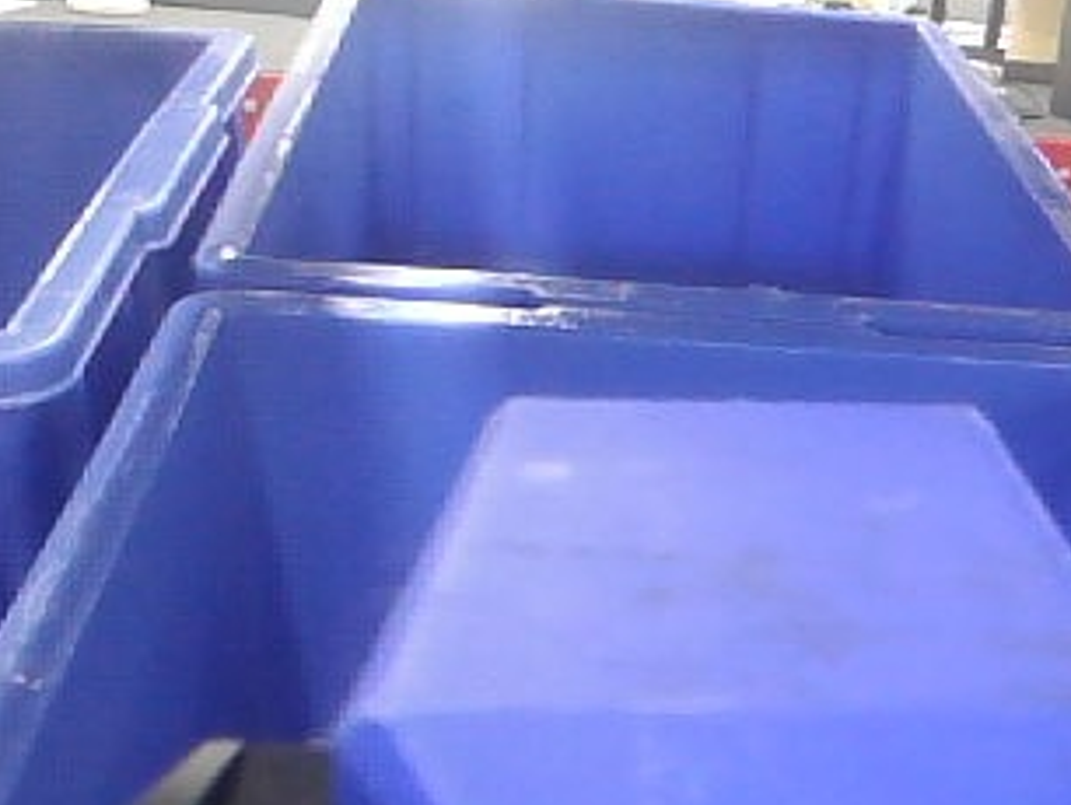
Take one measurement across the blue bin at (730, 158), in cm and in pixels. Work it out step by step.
Actual size: about 34.3 cm
Edge pixels: (265, 128), (1054, 180)
Size in pixels = sqrt((1054 - 265)^2 + (180 - 128)^2) = 791 px
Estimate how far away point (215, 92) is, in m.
0.687
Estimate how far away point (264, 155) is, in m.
0.684
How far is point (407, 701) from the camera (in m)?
0.087
